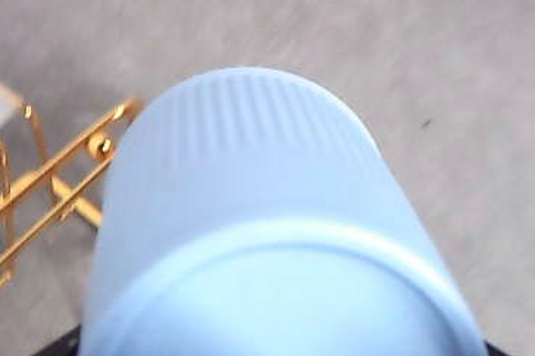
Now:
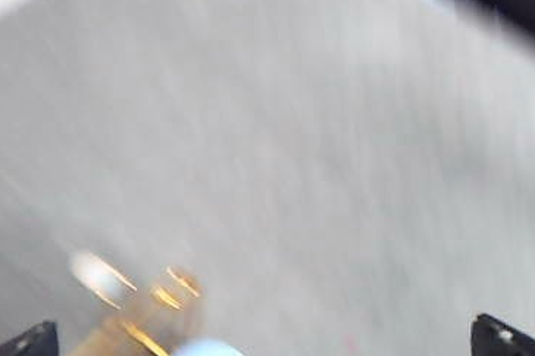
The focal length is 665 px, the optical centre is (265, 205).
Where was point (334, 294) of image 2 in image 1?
hidden
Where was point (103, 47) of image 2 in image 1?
out of view
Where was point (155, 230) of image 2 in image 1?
[85, 47]
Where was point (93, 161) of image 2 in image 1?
out of view
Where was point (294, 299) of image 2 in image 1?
hidden
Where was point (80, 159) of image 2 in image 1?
out of view
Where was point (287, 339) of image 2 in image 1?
hidden
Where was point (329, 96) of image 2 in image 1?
out of view
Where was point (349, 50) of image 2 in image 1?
out of view
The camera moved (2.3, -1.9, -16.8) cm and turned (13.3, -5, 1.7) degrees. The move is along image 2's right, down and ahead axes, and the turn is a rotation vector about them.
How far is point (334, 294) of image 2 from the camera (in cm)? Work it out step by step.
Match in image 1: hidden, so can't triangulate
Depth ≈ 60.9 cm
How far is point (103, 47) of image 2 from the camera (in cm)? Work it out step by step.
Match in image 1: out of view, so can't triangulate
Depth ≈ 74.0 cm
